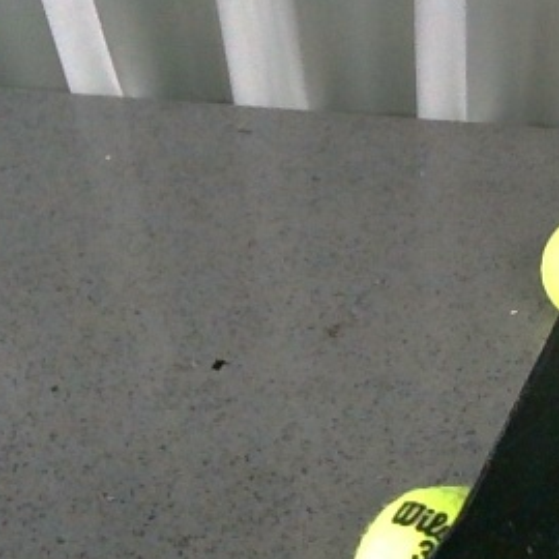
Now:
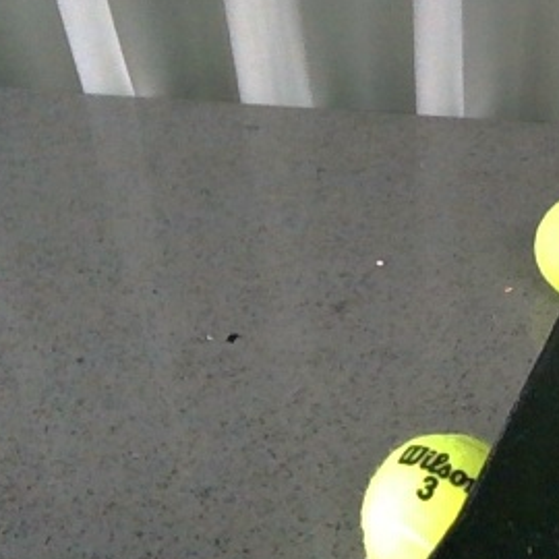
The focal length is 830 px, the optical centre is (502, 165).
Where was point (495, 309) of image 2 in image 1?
[499, 334]
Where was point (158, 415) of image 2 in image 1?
[136, 451]
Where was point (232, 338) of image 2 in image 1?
[219, 365]
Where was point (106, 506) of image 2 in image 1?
[77, 556]
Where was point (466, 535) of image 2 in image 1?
on the gripper
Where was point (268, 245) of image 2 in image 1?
[258, 261]
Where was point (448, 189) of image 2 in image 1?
[449, 200]
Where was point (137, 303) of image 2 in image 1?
[118, 325]
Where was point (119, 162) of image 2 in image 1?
[104, 169]
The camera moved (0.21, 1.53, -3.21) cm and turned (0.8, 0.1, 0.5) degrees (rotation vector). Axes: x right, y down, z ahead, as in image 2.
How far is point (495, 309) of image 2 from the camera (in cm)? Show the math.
In image 1: (499, 334)
Lens distortion: small
Corrected for the turn = (499, 334) rotated by (-0.8, -0.1, -0.5) degrees = (499, 346)
Parallax in y = 346 - 309 = 37 px
Pixels from centre = 346 - 165 = 181 px
Depth = (focal length × move down - pixels from centre × move ahead) / parallax = (830 × 1.53 - 181 × (-3.21)) / 37 = (1269.9 - (-581.01)) / 37 = 1850.91 / 37 = 50.0 cm
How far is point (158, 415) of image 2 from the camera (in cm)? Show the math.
In image 1: (136, 451)
Lens distortion: small
Corrected for the turn = (136, 451) rotated by (-0.8, -0.1, -0.5) degrees = (135, 467)
Parallax in y = 467 - 415 = 52 px
Pixels from centre = 467 - 165 = 302 px
Depth = (focal length × move down - pixels from centre × move ahead) / parallax = (830 × 1.53 - 302 × (-3.21)) / 52 = (1269.9 - (-969.42)) / 52 = 2239.32 / 52 = 43.1 cm
